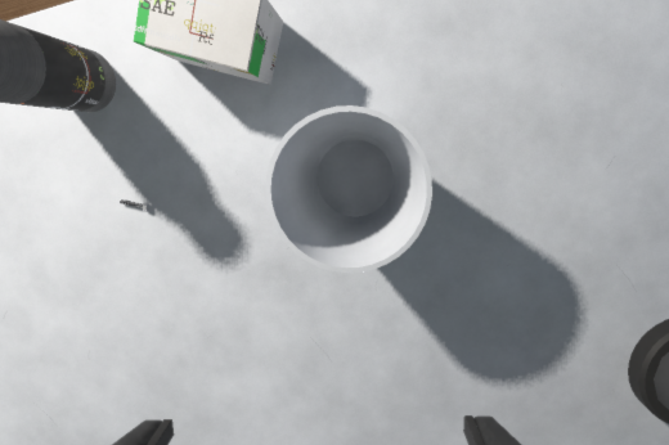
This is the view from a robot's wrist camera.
TCP correction for the bottle @ 26,66 ... Left 17.3 cm, then up 11.1 cm
shift to point the fingers at the box @ 207,23 ... Left 7.7 cm, then up 13.8 cm
alignment offset from the gripper's centerline to the bolt @ 131,203 ... Left 16.3 cm, then up 2.2 cm
pixel 269,428 depth estimate ... 41.9 cm
pixel 269,428 lateral side relative to the gripper ... Left
the box @ 207,23 forward distance from tips along the gripper's pointing direction ... 19.7 cm
